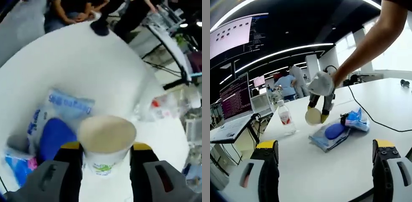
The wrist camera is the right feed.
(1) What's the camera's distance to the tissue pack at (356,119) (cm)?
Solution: about 30.9 centimetres
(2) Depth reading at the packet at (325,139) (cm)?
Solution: about 32.7 centimetres
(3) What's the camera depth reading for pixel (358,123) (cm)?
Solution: about 30.0 centimetres
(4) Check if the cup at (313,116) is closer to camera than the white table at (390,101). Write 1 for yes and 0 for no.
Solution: 1
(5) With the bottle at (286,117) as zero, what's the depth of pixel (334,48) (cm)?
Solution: about 388.0 centimetres
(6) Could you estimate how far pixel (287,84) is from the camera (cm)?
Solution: about 266.6 centimetres
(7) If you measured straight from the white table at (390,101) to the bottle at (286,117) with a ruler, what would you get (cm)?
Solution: about 68.8 centimetres
